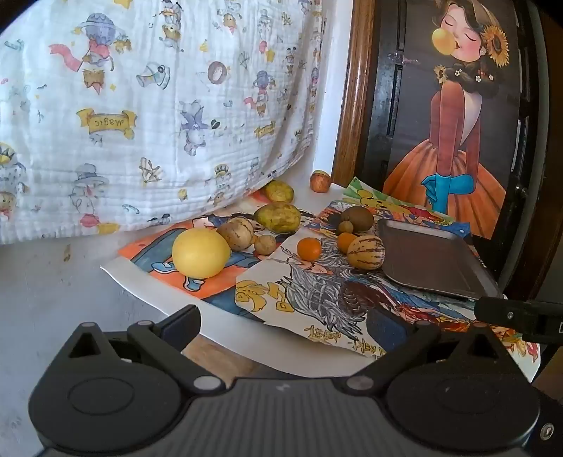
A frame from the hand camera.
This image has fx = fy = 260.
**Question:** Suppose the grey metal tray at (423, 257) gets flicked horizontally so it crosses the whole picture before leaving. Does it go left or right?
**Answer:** left

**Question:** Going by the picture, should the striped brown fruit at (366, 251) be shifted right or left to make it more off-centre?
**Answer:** right

